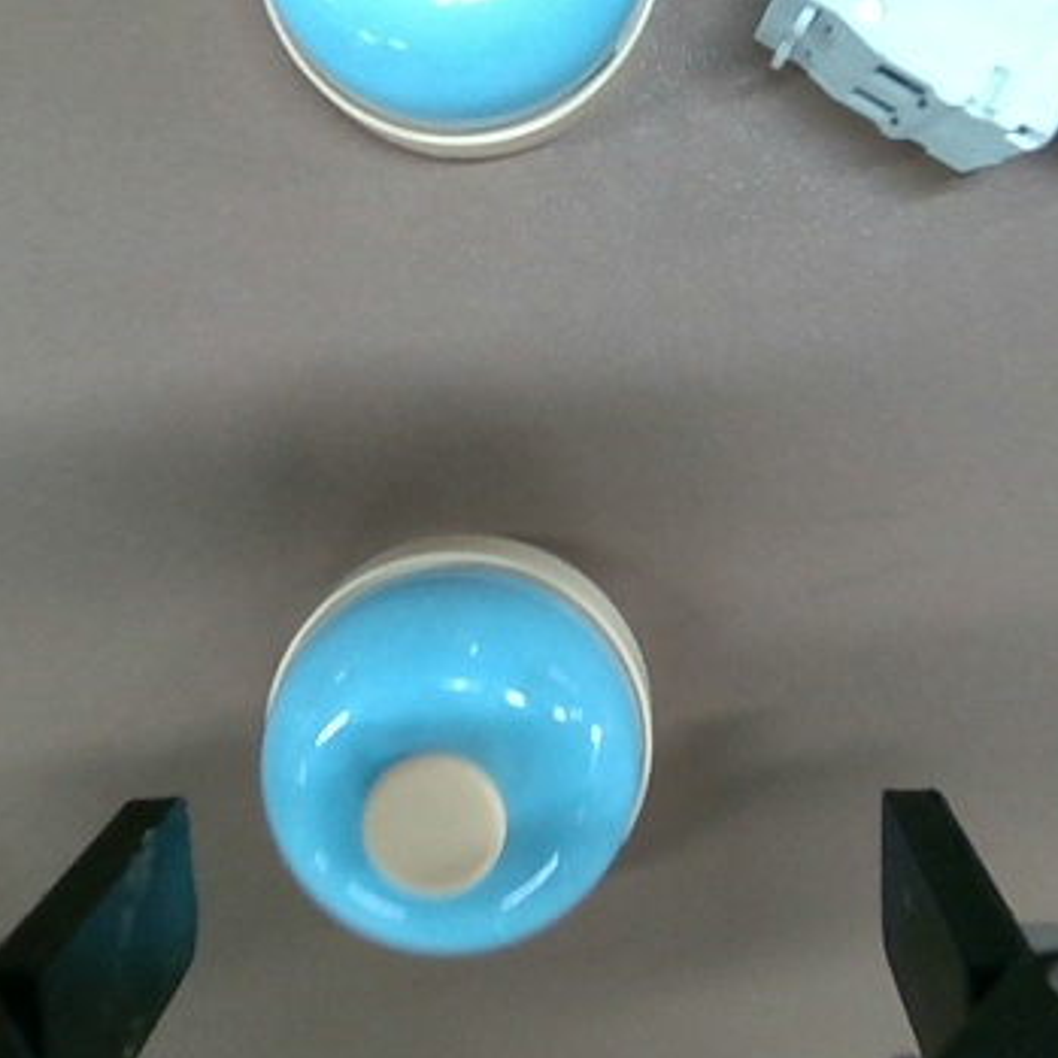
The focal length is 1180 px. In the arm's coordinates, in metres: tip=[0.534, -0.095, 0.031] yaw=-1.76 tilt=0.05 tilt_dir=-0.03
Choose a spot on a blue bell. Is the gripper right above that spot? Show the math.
Blue bell: at (459, 744)
Going straight down, the gripper lands at: (537, 806)
Error right in the picture ≈ -0.011 m
Error up in the picture ≈ 0.010 m
Picture right, in the arm's axes = (cos(yaw), sin(yaw)) = (cos(-1.76), sin(-1.76)) = (-0.188, -0.982)
Picture up, in the arm's axes = (-sin(yaw), cos(yaw)) = (0.982, -0.188)
Move = error right × picture right + error up × picture up = -0.011 × (-0.188, -0.982) + 0.010 × (0.982, -0.188) = (0.012, 0.009) m
Goal = tip + move = (0.534, -0.095) + (0.012, 0.009) = (0.546, -0.086) m
Distance to move = √(0.012² + 0.009²) = 0.015 m
Lined up (within 0.02 m)? 0.015 < 0.02, so yes
